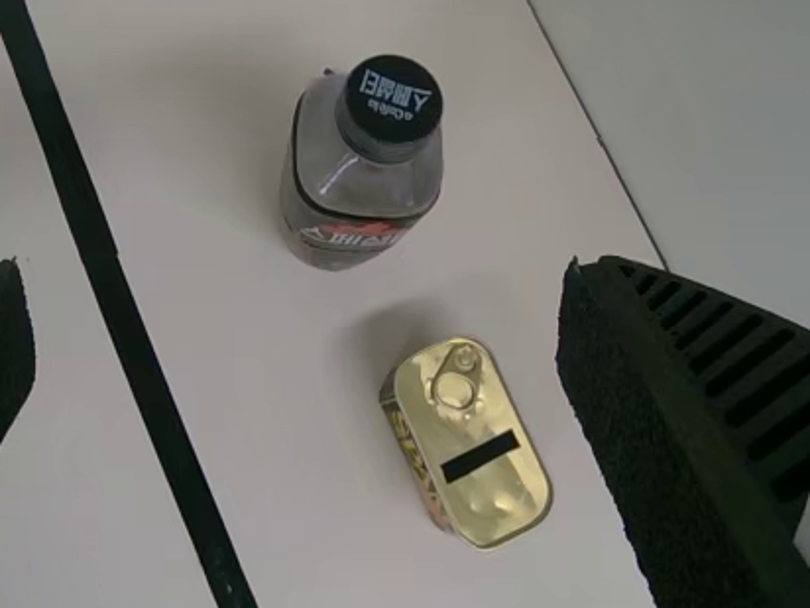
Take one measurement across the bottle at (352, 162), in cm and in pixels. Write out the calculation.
True span ~ 6.8 cm
Endpoints: (286, 162), (443, 162)
Span in pixels = 443 - 286 = 157 px
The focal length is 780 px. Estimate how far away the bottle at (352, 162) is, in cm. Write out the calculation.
Depth = focal length * true span / span in pixels = 780 * 6.8 / 157 = 33.8 cm
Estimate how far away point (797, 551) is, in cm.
6.2
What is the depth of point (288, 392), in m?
0.42
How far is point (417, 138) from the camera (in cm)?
29.3
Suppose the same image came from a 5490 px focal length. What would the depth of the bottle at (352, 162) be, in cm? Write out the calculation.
Depth = focal length * true span / span in pixels = 5490 * 6.8 / 157 = 237.8 cm
